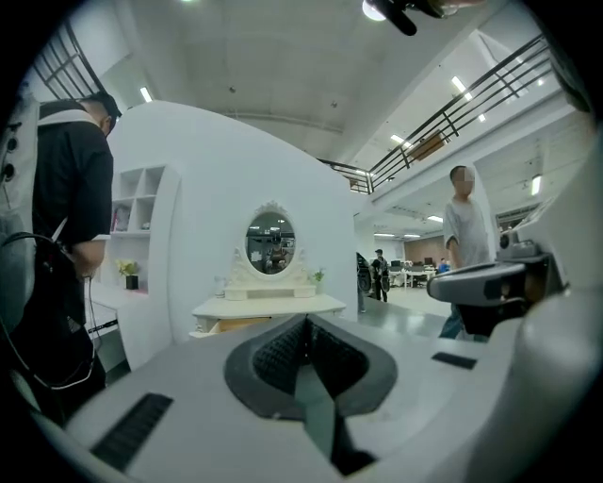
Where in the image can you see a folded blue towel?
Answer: I can't tell, because I don't see any folded blue towel.
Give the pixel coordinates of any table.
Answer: (x=268, y=307)
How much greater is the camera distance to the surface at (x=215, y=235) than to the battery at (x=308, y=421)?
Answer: This photo doesn't show any battery.
